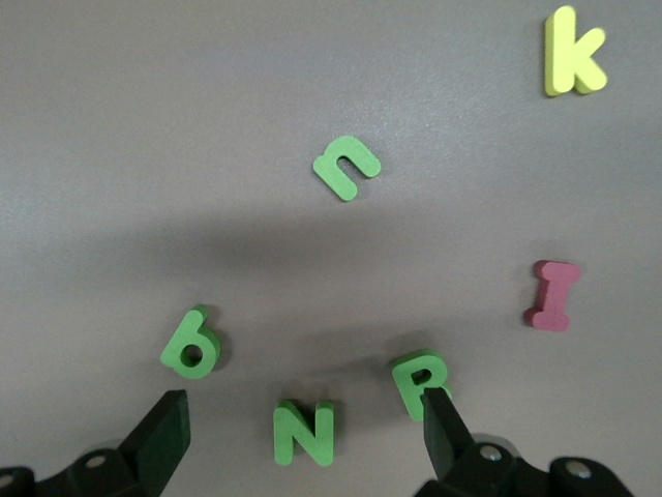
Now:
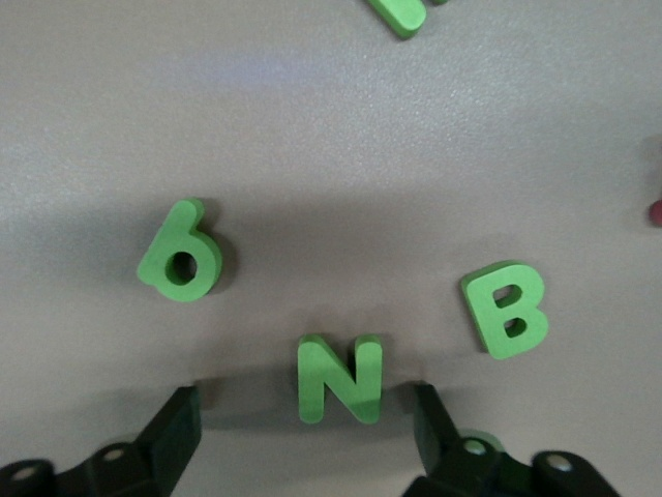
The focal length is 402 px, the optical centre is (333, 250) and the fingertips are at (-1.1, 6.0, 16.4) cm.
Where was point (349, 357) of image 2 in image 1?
[310, 417]
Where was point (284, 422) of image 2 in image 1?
[263, 465]
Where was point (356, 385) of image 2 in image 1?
[315, 437]
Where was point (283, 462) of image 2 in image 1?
[264, 491]
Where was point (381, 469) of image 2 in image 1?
out of view
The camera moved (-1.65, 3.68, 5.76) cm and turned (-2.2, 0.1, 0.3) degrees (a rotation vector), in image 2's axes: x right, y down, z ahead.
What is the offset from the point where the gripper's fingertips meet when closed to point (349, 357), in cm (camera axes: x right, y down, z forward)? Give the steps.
Match in image 1: (310, 417)
Lens distortion: small
With the camera's turn undone = (310, 417) rotated by (2.2, -0.1, -0.3) degrees = (310, 399)
Shift in y = 399 - 357 = 42 px
Pixels from centre = 399 - 250 = 149 px
Depth = (focal length · move down - pixels from centre · move ahead) / shift = (402 · 3.68 - 149 · 5.76) / 42 = (1479.36 - 858.24) / 42 = 621.12 / 42 = 14.8 cm
Right of the camera = (x - centre x) · depth / focal length = (349 - 333) · 14.8 / 402 = 0.6 cm
Down from the camera = (y - centre y) · depth / focal length = (357 - 250) · 14.8 / 402 = 3.9 cm
Offset = (right, down, depth) - fingertips = (0.6, 3.9, 14.8) - (-1.1, 6.0, 16.4) = (1.7, -2.1, -1.6) cm
Between the fingers? no
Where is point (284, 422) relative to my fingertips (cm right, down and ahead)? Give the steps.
Match in image 1: (263, 465)
Lens distortion: small
With the camera's turn undone = (263, 465) rotated by (2.2, -0.1, -0.3) degrees = (265, 446)
Shift in y = 446 - 422 = 24 px
Pixels from centre = 446 - 250 = 196 px
Depth = (focal length · move down - pixels from centre · move ahead) / shift = (402 · 3.68 - 196 · 5.76) / 24 = (1479.36 - 1128.96) / 24 = 350.4 / 24 = 14.6 cm
Right of the camera = (x - centre x) · depth / focal length = (284 - 333) · 14.6 / 402 = -1.8 cm
Down from the camera = (y - centre y) · depth / focal length = (422 - 250) · 14.6 / 402 = 6.2 cm
Offset = (right, down, depth) - fingertips = (-1.8, 6.2, 14.6) - (-1.1, 6.0, 16.4) = (-0.7, 0.2, -1.8) cm
Between the fingers? yes
